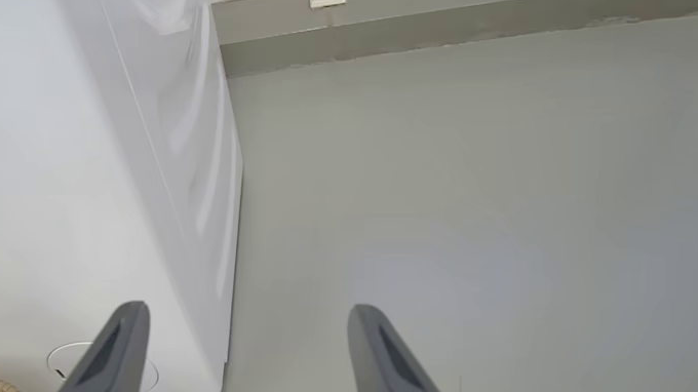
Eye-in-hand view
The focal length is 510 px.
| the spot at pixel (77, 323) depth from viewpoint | 38 cm |
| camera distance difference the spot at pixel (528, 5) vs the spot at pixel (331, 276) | 35 cm |
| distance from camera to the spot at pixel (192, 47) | 48 cm |
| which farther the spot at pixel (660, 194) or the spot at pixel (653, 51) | the spot at pixel (653, 51) |
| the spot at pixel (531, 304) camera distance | 57 cm |
